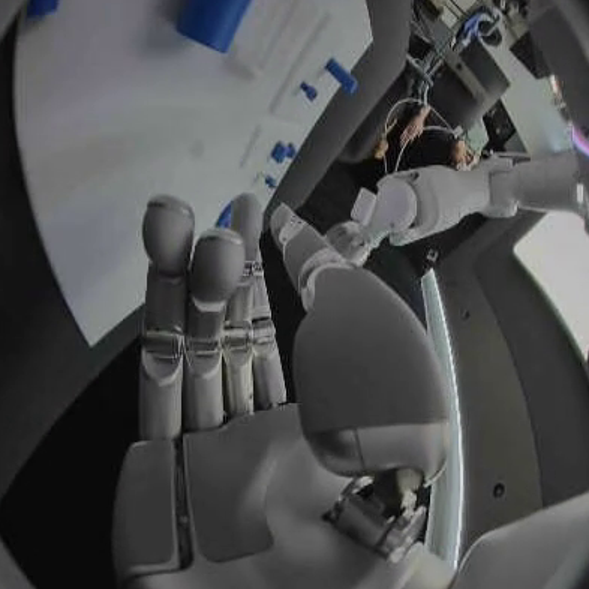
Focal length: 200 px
> camera to point <210, 170> longer than camera to point <113, 343>?
No
> How far off is point <355, 122> from whoever took this picture? Measure in m. Leave out the unit.
0.520
> how far is point <394, 281> from point <355, 122> in real life
Measure in m. Leave out the unit.
1.872
> Estimate depth: point <179, 119>. Measure in m. Leave out the unit.
0.106
